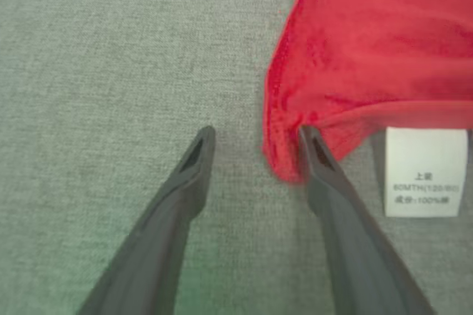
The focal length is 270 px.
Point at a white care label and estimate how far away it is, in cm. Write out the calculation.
Position in the image: (427, 151)
Edges: (424, 217), (427, 129)
Apparent size = √((427 − 424)² + (217 − 129)²) = 88 px
True size ≈ 3.4 cm
Depth = focal length × true size / apparent size = 270 × 3.4 / 88 = 10.4 cm
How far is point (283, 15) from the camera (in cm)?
14.0
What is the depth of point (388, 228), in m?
0.097
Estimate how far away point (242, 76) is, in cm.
12.1
